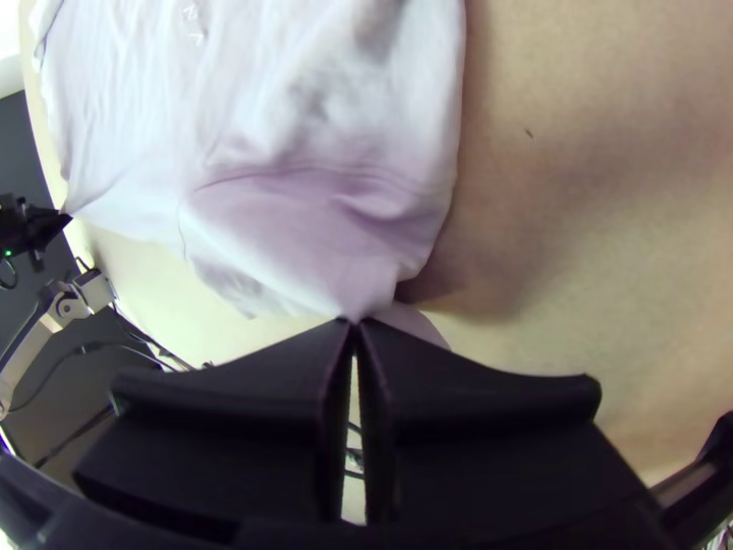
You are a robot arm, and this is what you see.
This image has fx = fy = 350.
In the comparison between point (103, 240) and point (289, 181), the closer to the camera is point (289, 181).
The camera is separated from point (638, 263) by 11 centimeters.
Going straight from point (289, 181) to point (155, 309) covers 36 centimeters.
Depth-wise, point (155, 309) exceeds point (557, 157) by 30 centimeters.
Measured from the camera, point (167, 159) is 20 centimeters away.
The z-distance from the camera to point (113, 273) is 45 centimeters.
